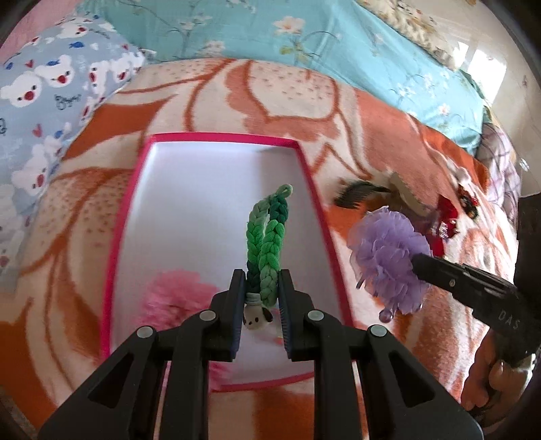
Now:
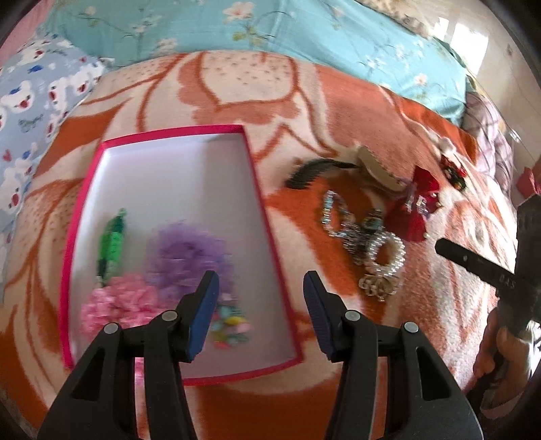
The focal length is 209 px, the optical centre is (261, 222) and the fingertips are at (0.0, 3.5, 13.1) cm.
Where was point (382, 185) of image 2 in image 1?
[410, 210]
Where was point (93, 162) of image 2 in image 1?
[141, 154]
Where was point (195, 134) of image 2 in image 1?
[250, 142]
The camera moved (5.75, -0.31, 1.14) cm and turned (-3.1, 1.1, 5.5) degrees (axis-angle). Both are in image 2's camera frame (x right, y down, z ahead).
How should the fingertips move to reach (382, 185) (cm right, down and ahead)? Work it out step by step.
Same point in image 1: (410, 210)
Lens distortion: too large to triangulate
Depth: about 26.4 cm
Right of the camera: about 17.6 cm
Down from the camera: about -5.2 cm
From the fingertips = (right, down, depth) - fingertips = (17.6, -5.2, 26.4) - (0.0, 3.5, 13.1) = (17.6, -8.7, 13.3) cm
Between the fingers? no
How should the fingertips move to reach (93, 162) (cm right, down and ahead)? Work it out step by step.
Same point in image 1: (141, 154)
Lens distortion: too large to triangulate
Depth: about 19.4 cm
Right of the camera: about -21.4 cm
Down from the camera: about -7.6 cm
From the fingertips = (right, down, depth) - fingertips = (-21.4, -7.6, 19.4) - (0.0, 3.5, 13.1) = (-21.4, -11.1, 6.3) cm
Between the fingers? no
